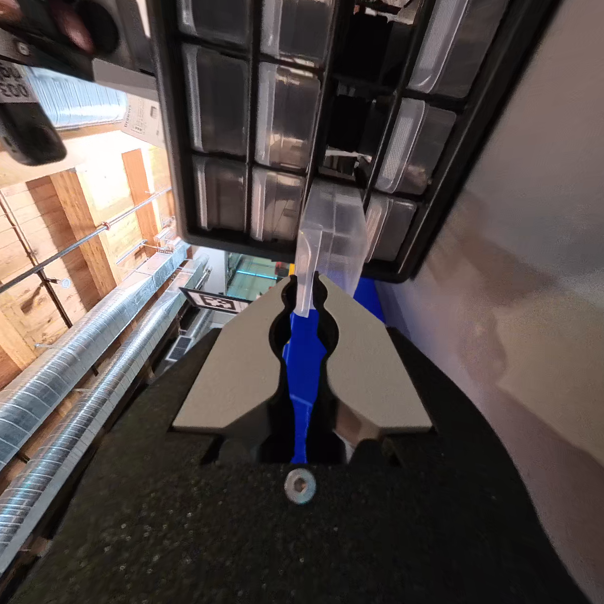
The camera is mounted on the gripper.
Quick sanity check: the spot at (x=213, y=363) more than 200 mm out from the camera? no
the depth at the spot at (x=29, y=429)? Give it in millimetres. 2342 mm
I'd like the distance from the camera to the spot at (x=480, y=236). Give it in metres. 0.159 m
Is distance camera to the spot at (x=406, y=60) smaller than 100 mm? no
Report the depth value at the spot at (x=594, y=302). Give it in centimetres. 9.2 cm
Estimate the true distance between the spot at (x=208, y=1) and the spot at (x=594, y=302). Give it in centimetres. 23.5 cm
